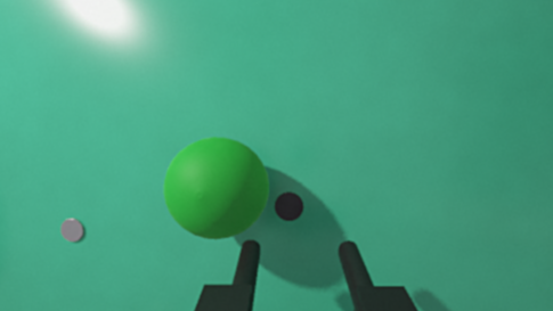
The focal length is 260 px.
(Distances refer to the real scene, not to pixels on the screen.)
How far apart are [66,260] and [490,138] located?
351 mm

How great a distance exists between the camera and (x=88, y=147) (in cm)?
21.8

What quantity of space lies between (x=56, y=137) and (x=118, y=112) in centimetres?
5.7

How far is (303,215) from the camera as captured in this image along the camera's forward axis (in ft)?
0.66

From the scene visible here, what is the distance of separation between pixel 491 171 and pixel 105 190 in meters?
0.30

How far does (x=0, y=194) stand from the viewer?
22.6cm

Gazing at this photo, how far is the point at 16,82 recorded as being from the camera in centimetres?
22.4

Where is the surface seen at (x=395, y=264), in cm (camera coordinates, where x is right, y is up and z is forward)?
(9.3, -8.6, 19.5)

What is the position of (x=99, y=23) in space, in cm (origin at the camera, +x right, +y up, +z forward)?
(-13.8, 10.3, 21.7)

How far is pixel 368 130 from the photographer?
19.7cm

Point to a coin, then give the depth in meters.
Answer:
[289,206], 0.201 meters

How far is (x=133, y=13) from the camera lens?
8.44 inches

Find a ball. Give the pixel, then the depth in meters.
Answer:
(216,188), 0.141 meters

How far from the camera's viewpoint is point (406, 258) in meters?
0.19

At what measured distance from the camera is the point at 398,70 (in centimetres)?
19.5

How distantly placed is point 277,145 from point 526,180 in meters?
0.19
